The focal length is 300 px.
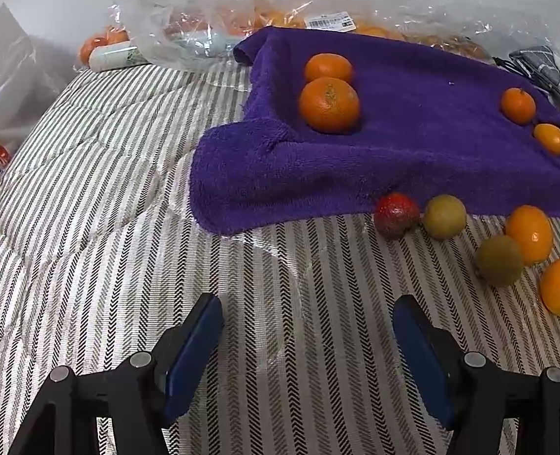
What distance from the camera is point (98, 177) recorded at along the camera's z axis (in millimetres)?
174

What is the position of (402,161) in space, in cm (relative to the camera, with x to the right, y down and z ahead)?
(5.7, -3.1, 13.3)

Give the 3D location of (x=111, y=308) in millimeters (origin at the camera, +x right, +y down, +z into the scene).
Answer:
(-77, 37, 119)

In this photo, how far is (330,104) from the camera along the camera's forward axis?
17.4cm

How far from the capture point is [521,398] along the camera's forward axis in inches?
2.07

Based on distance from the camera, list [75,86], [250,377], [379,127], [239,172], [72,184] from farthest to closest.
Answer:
1. [75,86]
2. [379,127]
3. [72,184]
4. [239,172]
5. [250,377]

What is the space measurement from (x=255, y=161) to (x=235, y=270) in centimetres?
4.9

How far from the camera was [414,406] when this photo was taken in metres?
0.097

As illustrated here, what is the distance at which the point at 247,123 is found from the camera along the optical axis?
0.442ft

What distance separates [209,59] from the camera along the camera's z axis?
273 mm

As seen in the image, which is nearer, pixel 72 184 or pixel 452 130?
pixel 72 184

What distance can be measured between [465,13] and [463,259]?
1.223 ft

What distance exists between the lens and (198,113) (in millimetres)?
215

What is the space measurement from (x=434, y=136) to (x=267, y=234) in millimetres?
151

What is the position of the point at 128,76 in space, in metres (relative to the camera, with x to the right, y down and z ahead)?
(-0.167, -0.159, 0.267)

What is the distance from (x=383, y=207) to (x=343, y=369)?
77mm

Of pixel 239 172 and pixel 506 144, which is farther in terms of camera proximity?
pixel 506 144

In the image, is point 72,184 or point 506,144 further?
point 506,144

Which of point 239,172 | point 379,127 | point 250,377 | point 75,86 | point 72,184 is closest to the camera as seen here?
point 250,377

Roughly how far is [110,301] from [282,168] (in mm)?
99

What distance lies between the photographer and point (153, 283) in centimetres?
12.9

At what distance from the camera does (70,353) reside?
4.12 inches

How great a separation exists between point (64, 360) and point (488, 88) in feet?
1.443
